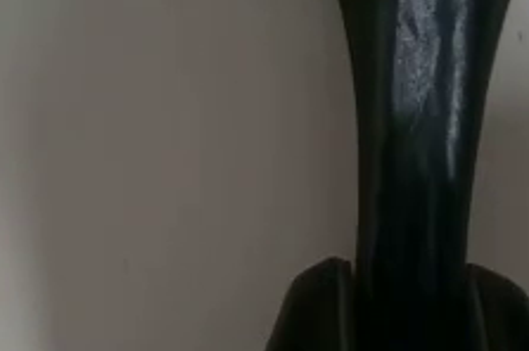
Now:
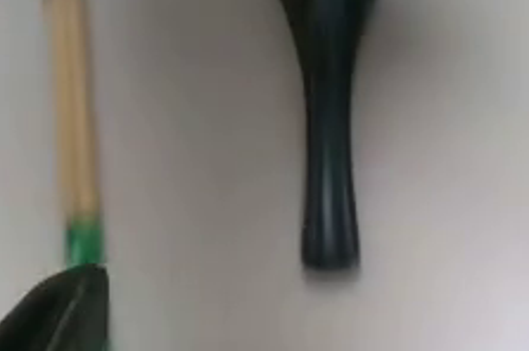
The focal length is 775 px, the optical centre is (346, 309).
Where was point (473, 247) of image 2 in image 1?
out of view
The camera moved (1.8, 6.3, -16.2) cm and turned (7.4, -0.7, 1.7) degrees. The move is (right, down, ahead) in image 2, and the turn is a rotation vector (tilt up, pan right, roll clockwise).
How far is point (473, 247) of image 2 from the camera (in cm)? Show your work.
Same point in image 1: out of view, so can't triangulate
Depth ≈ 31.0 cm
